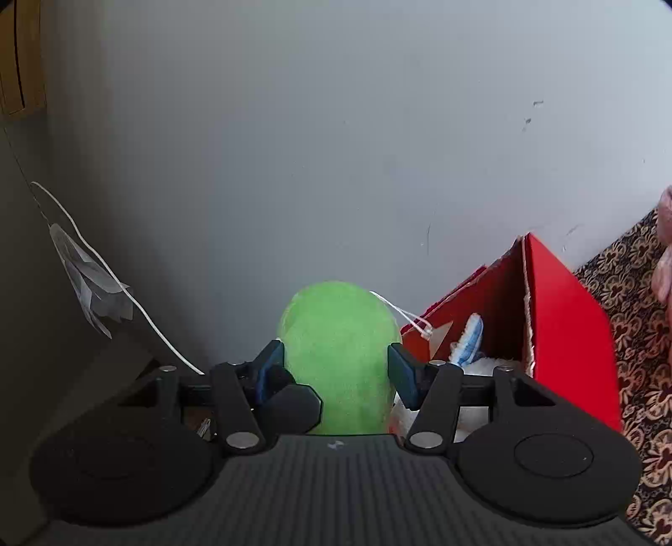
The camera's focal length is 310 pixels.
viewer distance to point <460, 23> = 20.0 centimeters
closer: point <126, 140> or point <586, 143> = point <586, 143>
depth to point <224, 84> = 35.6 centimeters
